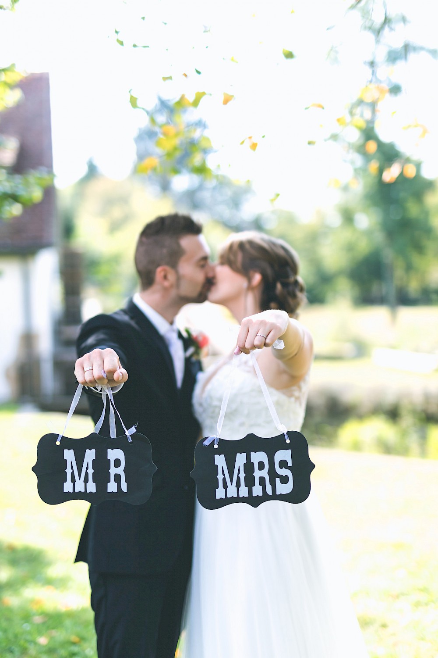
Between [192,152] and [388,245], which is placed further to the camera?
[388,245]

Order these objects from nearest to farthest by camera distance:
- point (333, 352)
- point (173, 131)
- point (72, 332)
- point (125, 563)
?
1. point (125, 563)
2. point (173, 131)
3. point (72, 332)
4. point (333, 352)

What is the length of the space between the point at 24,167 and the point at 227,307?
1383cm

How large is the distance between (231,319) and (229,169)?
17.4m

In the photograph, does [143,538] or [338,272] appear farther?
[338,272]

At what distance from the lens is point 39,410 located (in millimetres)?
12977

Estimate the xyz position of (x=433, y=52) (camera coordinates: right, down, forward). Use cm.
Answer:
(170, -219, 479)

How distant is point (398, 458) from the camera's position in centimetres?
874

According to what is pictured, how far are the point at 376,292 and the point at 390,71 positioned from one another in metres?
31.7

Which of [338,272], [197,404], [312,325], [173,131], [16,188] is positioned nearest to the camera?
[197,404]

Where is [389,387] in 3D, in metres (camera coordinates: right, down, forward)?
(3.54, 1.21, 12.56)

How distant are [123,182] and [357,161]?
4364 centimetres

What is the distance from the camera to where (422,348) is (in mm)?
19250

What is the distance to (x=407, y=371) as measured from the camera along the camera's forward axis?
1582 cm

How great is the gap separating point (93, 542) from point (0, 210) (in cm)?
356

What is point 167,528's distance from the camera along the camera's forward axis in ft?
8.61

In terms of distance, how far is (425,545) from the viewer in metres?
5.65

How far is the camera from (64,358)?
14203 millimetres

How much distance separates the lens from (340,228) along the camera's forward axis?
32.3 meters

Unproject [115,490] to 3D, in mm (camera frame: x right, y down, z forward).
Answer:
(-355, 556, 2082)

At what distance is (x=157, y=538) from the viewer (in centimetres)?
258

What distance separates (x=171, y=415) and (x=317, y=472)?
228 inches
